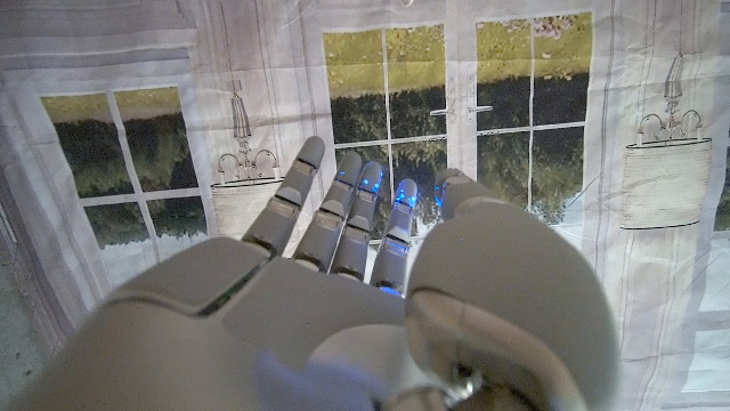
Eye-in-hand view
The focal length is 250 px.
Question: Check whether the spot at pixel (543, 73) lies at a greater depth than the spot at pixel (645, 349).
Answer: no

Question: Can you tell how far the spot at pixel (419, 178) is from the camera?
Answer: 35.5 cm

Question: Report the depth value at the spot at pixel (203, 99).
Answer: 32.8 cm

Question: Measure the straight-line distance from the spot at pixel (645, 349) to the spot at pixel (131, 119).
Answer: 81.8 cm

